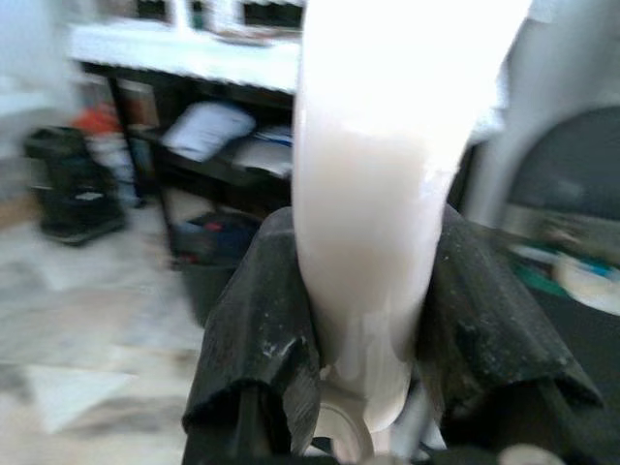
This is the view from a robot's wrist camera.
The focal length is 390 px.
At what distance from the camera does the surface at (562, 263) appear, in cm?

Approx. 101.5 centimeters

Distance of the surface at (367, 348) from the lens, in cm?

Approx. 6.6 centimeters

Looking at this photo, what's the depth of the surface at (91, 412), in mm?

Approx. 911 millimeters

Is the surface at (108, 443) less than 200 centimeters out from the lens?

Yes

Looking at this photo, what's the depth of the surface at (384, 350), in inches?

Approx. 2.6 inches

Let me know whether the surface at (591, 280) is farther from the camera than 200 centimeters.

No

